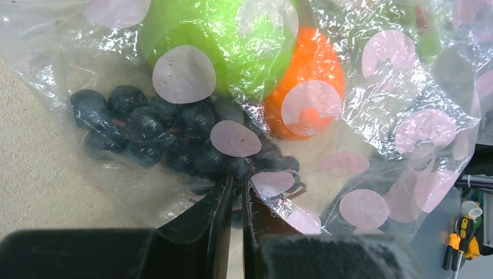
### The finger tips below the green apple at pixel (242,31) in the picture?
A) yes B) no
A

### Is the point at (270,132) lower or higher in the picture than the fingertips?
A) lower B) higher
B

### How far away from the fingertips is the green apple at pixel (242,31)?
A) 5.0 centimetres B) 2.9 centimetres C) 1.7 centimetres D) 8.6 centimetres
D

